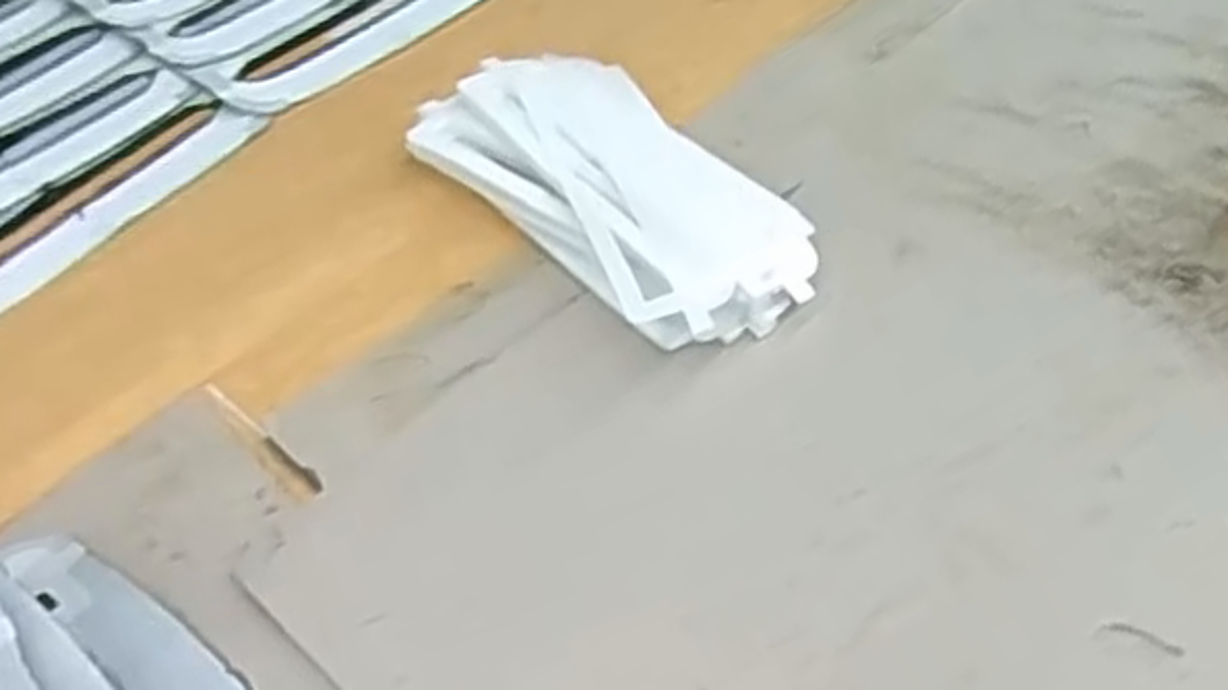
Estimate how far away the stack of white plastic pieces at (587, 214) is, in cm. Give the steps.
Opposite edges: (459, 80), (775, 326)
True size ~ 16.7 cm
Apparent size = sqrt((775 - 459)**2 + (326 - 80)**2) = 400 px
Focal length ~ 1320 px
Depth = focal length * true size / apparent size = 1320 * 16.7 / 400 = 55.1 cm
